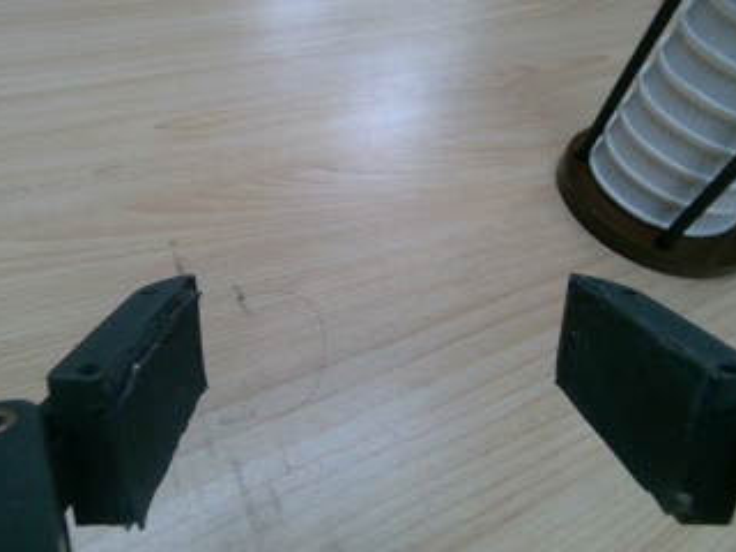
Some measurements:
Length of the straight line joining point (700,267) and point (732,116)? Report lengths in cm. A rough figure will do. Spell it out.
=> seven centimetres
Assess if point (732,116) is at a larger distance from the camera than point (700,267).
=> nope
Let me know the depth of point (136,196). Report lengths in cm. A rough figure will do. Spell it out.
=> twenty-two centimetres
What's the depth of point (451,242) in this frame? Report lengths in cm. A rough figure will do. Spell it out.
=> twenty-four centimetres
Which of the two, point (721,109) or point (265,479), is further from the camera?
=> point (721,109)
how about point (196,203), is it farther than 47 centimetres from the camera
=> nope
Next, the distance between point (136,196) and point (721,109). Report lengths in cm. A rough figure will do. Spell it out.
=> twenty-five centimetres
